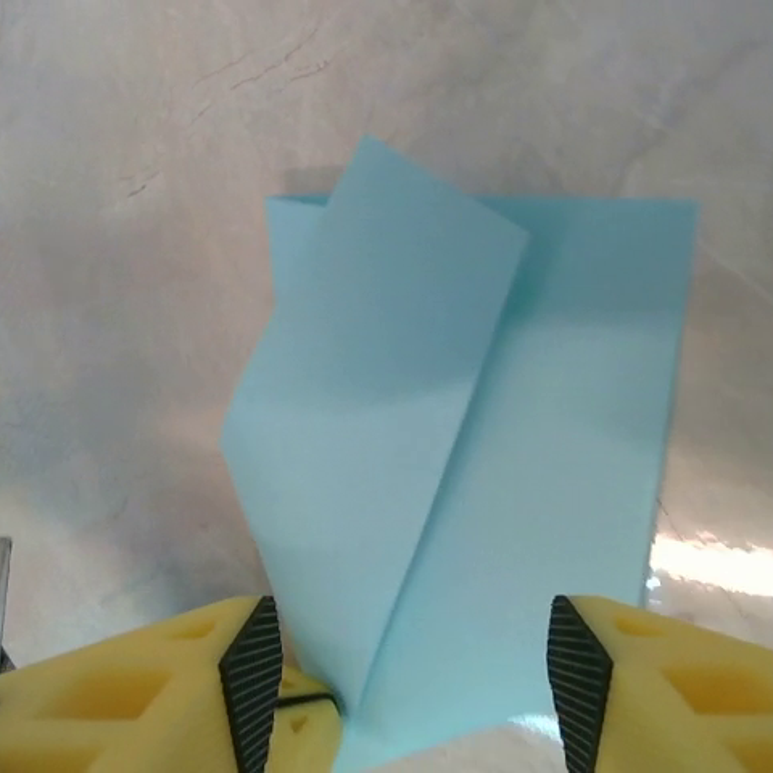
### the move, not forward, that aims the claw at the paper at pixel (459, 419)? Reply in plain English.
Needs 1.1 cm to the right and 0.5 cm up to point at the paper at pixel (459, 419).

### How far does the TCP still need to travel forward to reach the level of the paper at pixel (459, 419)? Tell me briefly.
5.5 cm forward.

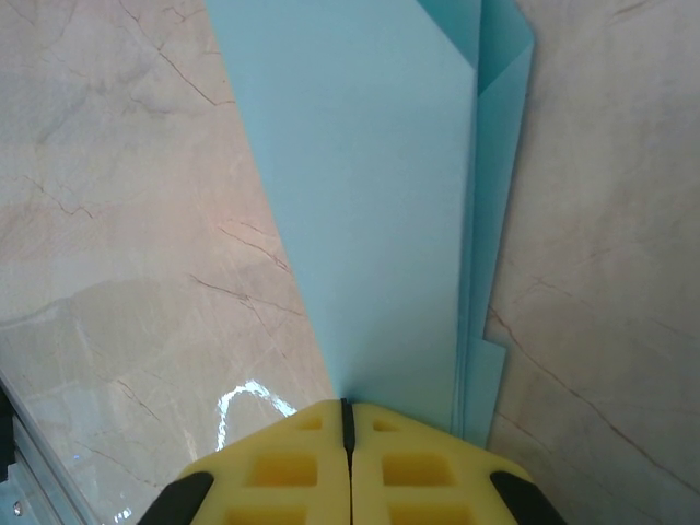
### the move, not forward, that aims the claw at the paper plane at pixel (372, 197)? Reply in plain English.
Needs 0.4 cm to the right and 4.8 cm up to point at the paper plane at pixel (372, 197).

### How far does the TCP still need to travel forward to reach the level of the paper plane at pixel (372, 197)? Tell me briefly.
0.9 cm forward.

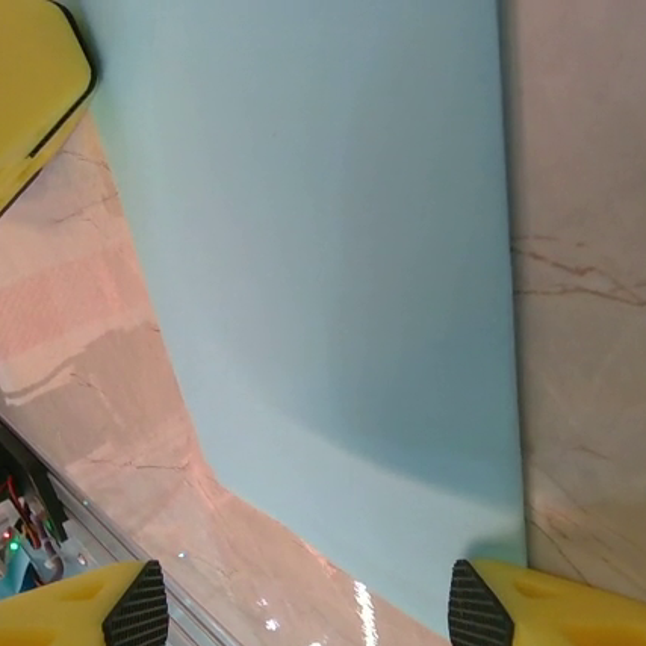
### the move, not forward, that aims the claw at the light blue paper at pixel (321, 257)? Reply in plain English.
Needs 0.2 cm to the right and 4.7 cm up to point at the light blue paper at pixel (321, 257).

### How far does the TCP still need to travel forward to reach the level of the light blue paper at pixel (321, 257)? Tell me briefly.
2.0 cm forward.

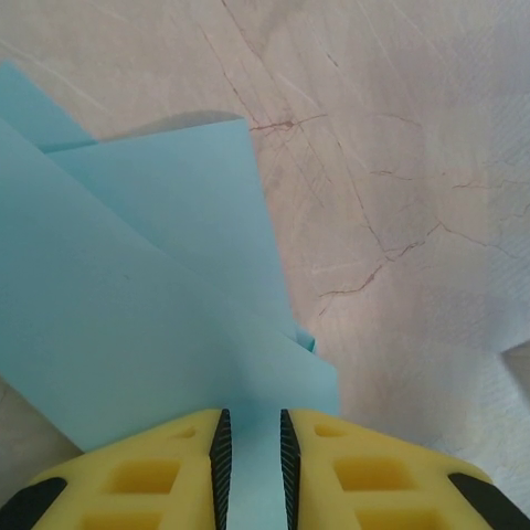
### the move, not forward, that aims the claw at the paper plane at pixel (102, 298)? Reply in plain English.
Needs 2.6 cm to the left and 3.5 cm up to point at the paper plane at pixel (102, 298).

